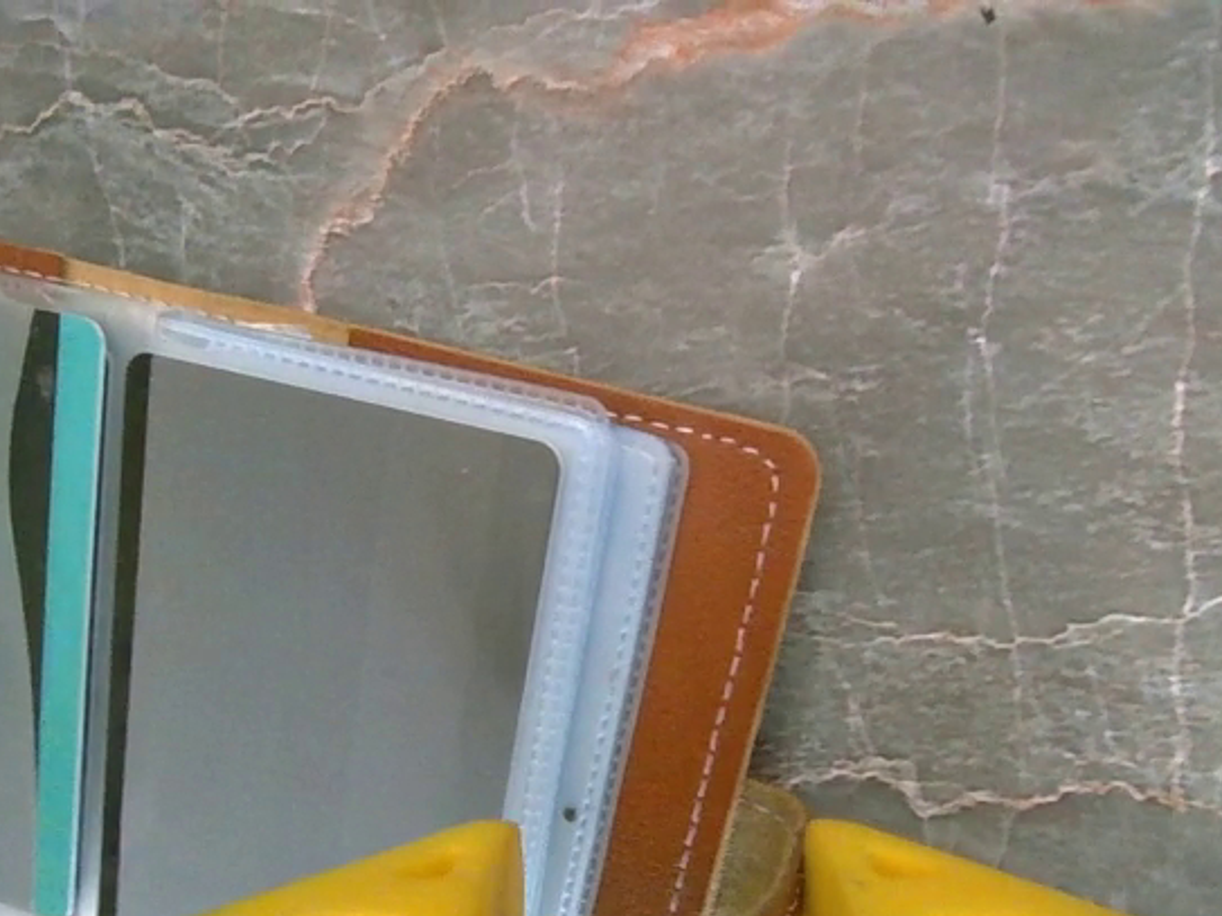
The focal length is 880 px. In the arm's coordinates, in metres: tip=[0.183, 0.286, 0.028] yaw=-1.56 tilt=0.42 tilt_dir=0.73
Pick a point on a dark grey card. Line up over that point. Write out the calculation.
Dark grey card: at (316, 653)
Spot straight below the gripper: (665, 863)
Gap right in the picture ~ -0.043 m
Gap up in the picture ~ 0.019 m
Picture right, in the arm's axes = (cos(yaw), sin(yaw)) = (cos(-1.56), sin(-1.56)) = (0.011, -1.000)
Picture up, in the arm's axes = (-sin(yaw), cos(yaw)) = (1.000, 0.011)
Move = gap right * picture right + gap up * picture up = -0.043 * (0.011, -1.000) + 0.019 * (1.000, 0.011) = (0.019, 0.043) m
Goal = tip + move = (0.183, 0.286) + (0.019, 0.043) = (0.202, 0.329) m
Distance to move = sqrt(0.019**2 + 0.043**2) = 0.047 m
Lined up before the move (within 0.02 m)? 0.047 >= 0.02, so no
